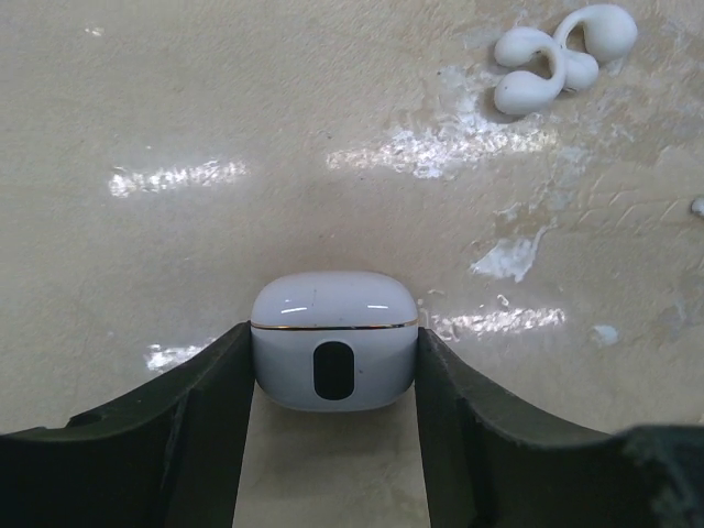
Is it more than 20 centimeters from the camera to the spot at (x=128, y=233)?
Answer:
No
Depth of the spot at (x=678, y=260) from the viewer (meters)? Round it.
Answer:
The depth is 0.16 meters.
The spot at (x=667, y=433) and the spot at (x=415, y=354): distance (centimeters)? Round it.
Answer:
Roughly 10 centimeters in a straight line.
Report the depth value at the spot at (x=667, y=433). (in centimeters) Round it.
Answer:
Looks like 3 centimeters.
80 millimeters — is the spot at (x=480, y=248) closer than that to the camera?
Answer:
No
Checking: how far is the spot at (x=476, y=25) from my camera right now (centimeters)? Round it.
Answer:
Looks like 15 centimeters.
